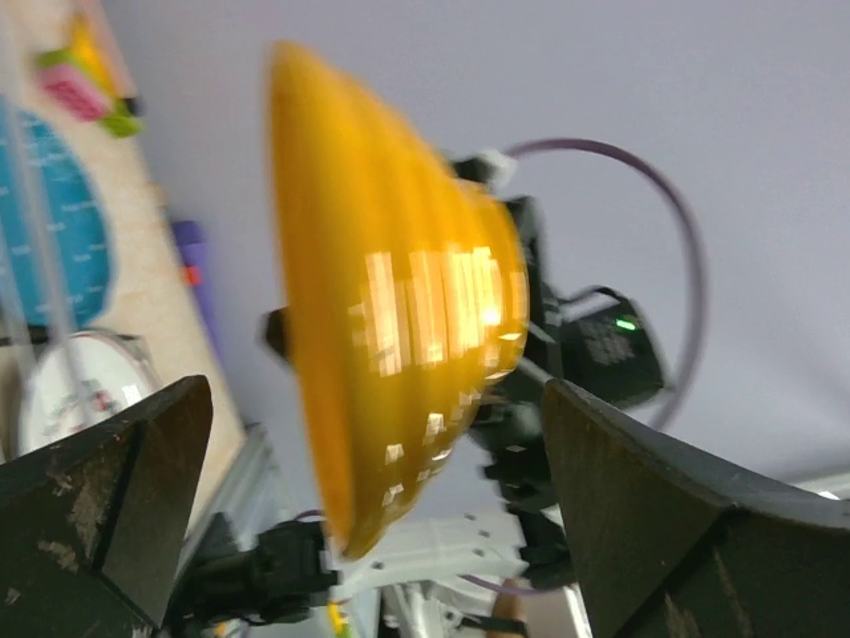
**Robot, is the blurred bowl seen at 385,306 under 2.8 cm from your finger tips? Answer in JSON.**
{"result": false}

